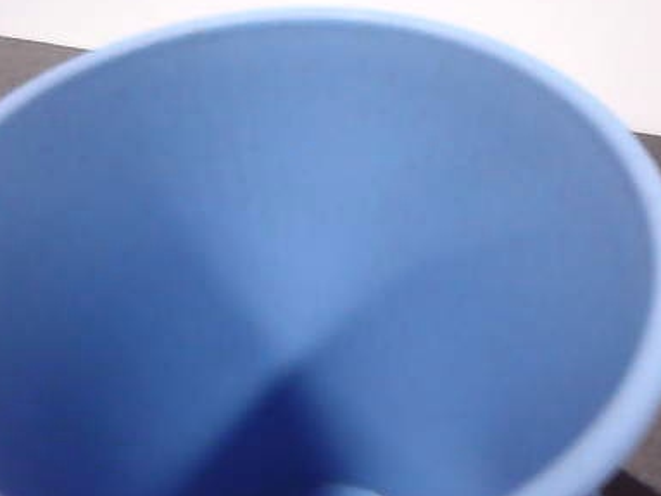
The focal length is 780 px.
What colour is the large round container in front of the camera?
The container is blue.
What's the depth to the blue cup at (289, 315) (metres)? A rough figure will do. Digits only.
0.13
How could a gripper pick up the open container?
Grip it gently by the rim.
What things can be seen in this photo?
A round, open container fills most of the view, with a white area and a dark grey surface behind it.
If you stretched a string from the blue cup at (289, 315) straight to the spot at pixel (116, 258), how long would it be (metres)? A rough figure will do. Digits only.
0.03
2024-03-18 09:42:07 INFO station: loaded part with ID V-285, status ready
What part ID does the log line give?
V-285
